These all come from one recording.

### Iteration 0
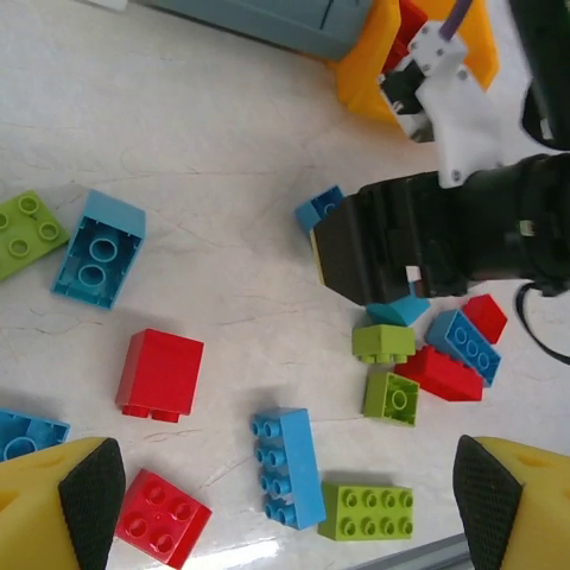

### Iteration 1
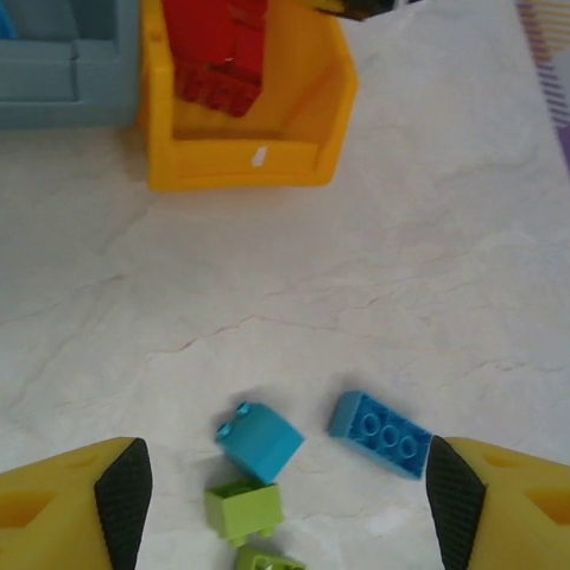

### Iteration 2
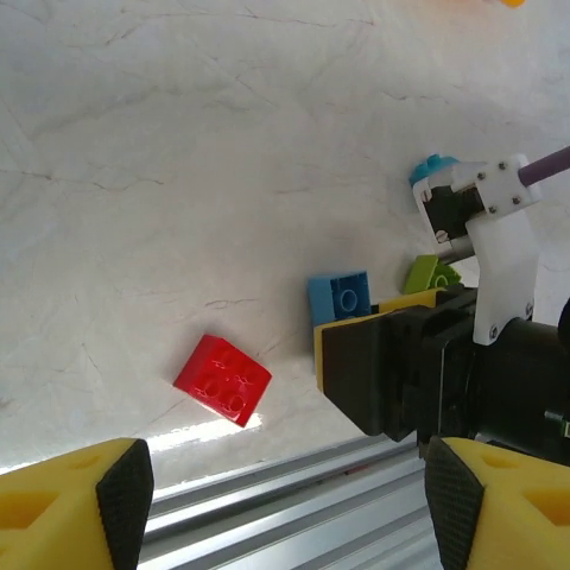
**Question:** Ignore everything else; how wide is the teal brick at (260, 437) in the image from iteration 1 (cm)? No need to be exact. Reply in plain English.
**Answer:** I'd say 4cm.

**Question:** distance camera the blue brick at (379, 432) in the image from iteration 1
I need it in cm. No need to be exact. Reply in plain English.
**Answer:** I'd estimate 29cm.

